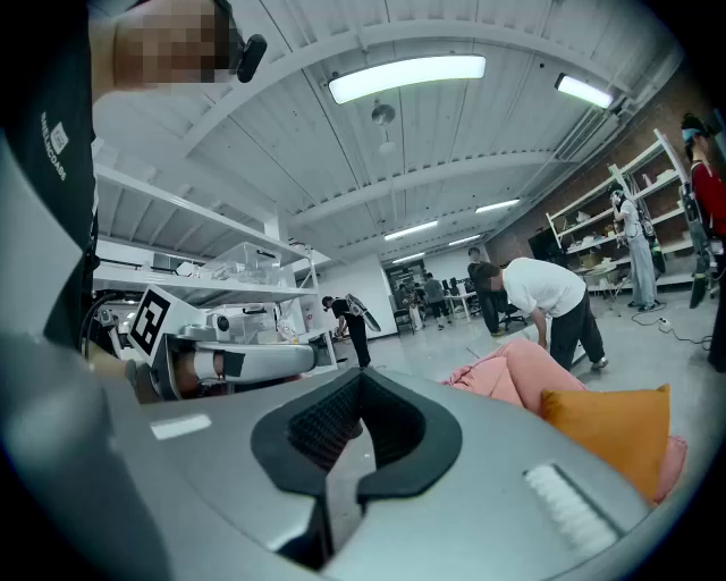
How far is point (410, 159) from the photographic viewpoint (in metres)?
2.061

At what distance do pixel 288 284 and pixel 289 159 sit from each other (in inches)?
60.75

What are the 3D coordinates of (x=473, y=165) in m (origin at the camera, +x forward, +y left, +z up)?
(2.067, -1.697, 1.845)

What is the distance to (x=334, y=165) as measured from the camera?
6.375 feet

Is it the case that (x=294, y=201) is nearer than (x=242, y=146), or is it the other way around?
(x=242, y=146)

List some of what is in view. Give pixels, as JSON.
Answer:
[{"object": "cushion", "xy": [614, 438]}]

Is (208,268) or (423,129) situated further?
(423,129)

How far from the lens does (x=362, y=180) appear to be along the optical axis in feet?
7.733

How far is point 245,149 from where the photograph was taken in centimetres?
131.4

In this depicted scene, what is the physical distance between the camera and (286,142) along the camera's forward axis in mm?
1427

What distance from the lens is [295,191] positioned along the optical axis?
7.223ft

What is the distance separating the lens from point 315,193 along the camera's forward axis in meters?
2.379

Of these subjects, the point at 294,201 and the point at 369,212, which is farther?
the point at 369,212

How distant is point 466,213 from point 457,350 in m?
3.475

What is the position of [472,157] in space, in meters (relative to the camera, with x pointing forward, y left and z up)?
(2.063, -1.710, 2.003)

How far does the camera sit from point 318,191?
234.1 cm

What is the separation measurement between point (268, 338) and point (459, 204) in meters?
4.582

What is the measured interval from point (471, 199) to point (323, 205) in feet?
11.053
